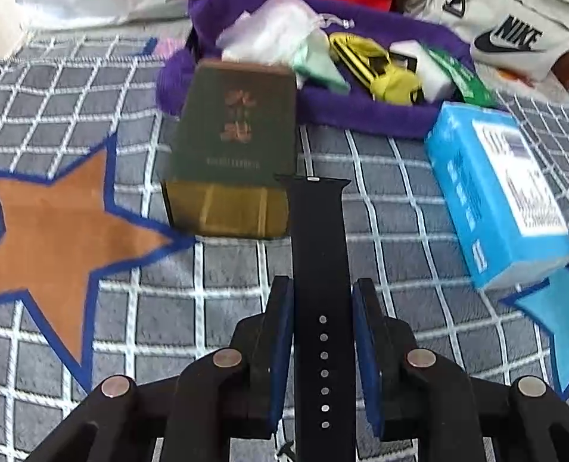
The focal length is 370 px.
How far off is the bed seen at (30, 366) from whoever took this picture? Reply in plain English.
The bed seen at (30, 366) is at a depth of 0.180 metres.
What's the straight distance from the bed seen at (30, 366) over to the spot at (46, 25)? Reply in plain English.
The distance separating the bed seen at (30, 366) and the spot at (46, 25) is roughly 0.390 metres.
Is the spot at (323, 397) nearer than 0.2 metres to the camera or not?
Yep.
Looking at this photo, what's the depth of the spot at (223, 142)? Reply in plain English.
By my estimate, the spot at (223, 142) is 0.214 metres from the camera.
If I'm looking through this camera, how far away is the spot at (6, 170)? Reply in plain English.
From where the picture was taken, the spot at (6, 170) is about 0.240 metres away.
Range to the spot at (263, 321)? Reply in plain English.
Looking through the camera, the spot at (263, 321) is about 0.100 metres away.
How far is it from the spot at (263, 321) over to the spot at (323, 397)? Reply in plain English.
The real-world distance between the spot at (263, 321) and the spot at (323, 397) is approximately 0.037 metres.
